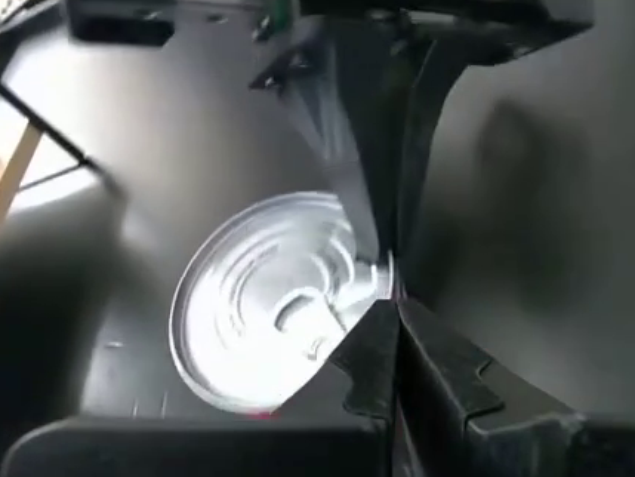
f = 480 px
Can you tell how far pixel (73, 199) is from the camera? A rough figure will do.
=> Roughly 34cm from the viewpoint.
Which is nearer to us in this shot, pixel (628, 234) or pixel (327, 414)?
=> Pretty sure it's pixel (327, 414).
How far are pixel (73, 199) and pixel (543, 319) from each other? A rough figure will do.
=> They're about 31cm apart.
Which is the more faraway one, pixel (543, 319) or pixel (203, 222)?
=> That's pixel (203, 222).
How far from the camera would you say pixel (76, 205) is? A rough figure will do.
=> 34cm.
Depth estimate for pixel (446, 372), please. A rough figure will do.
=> About 7cm from the camera.
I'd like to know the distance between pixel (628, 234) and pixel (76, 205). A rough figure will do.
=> Best guess: 32cm.
